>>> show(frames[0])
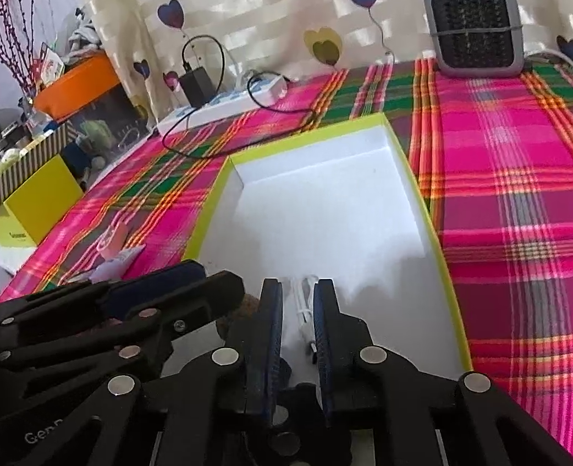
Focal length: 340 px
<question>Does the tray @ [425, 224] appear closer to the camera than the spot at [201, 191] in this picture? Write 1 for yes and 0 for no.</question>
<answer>1</answer>
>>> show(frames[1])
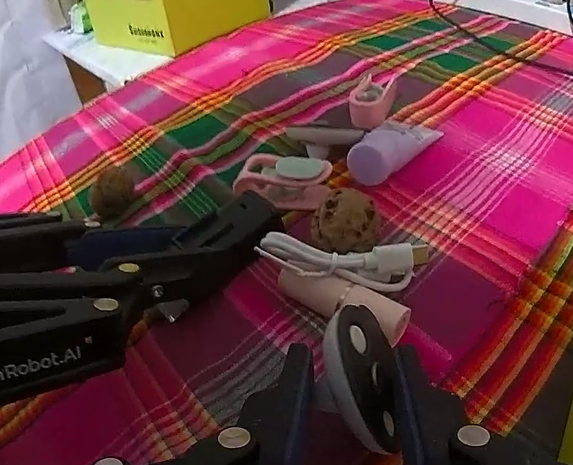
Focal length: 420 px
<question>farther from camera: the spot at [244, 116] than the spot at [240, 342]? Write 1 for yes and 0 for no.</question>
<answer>1</answer>
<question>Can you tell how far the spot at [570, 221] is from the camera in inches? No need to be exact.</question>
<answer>7</answer>
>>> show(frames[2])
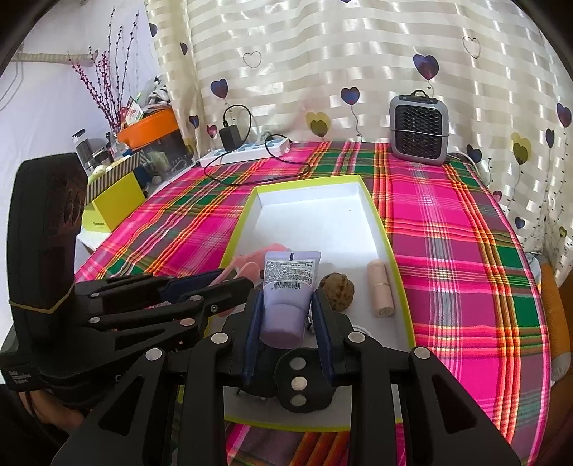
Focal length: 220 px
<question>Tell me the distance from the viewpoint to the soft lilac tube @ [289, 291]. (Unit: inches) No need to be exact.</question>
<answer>4</answer>
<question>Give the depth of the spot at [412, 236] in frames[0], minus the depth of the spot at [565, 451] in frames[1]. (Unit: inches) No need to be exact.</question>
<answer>4</answer>
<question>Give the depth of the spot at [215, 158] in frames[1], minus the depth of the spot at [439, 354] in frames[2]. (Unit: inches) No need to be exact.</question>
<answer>5</answer>
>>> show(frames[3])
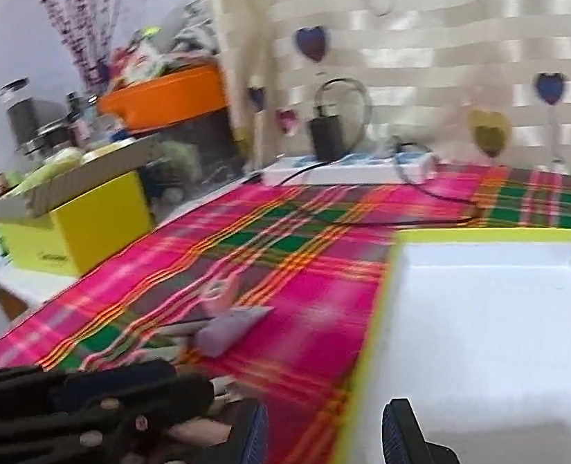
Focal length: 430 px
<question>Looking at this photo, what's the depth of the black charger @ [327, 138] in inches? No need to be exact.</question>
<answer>24</answer>
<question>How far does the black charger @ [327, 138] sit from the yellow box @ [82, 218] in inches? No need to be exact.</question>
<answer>14</answer>
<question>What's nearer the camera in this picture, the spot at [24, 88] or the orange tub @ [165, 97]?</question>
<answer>orange tub @ [165, 97]</answer>
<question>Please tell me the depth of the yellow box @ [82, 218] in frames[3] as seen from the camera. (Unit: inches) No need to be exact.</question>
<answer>20</answer>
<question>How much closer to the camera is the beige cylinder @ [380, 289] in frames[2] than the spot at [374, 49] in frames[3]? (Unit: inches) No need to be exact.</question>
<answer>17</answer>
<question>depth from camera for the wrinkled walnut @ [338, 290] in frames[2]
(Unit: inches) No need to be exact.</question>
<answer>6</answer>
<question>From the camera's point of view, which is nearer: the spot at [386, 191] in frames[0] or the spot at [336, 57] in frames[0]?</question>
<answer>spot at [386, 191] in frames[0]</answer>
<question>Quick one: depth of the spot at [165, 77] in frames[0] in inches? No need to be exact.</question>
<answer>26</answer>
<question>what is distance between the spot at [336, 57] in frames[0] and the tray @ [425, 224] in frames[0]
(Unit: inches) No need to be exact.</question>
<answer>17</answer>
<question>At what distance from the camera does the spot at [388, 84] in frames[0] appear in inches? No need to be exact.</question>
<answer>16</answer>
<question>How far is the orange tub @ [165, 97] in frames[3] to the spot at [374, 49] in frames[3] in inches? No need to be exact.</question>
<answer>13</answer>
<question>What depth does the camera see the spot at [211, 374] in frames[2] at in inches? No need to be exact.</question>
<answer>2</answer>
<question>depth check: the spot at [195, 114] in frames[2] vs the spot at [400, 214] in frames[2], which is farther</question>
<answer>spot at [195, 114] in frames[2]</answer>
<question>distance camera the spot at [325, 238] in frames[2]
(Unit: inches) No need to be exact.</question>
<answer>10</answer>
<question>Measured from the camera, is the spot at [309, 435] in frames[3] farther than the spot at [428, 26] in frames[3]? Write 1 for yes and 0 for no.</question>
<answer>0</answer>
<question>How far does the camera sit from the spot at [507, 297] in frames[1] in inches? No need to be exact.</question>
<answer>6</answer>
